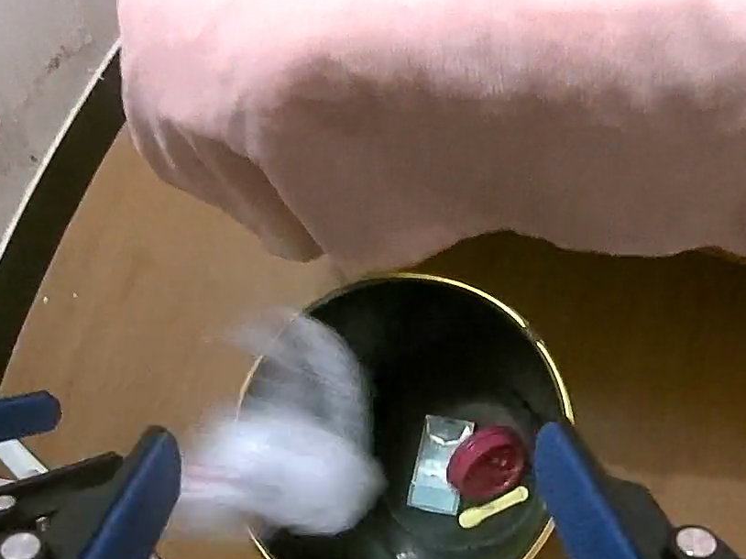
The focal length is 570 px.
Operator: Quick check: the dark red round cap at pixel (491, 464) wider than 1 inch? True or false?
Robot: True.
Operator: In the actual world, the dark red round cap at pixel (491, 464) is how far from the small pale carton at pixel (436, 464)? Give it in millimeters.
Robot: 54 millimeters.
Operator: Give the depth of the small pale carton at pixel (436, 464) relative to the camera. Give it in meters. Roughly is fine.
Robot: 0.52 meters.
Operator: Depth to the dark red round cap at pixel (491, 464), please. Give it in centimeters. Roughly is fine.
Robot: 49 centimeters.
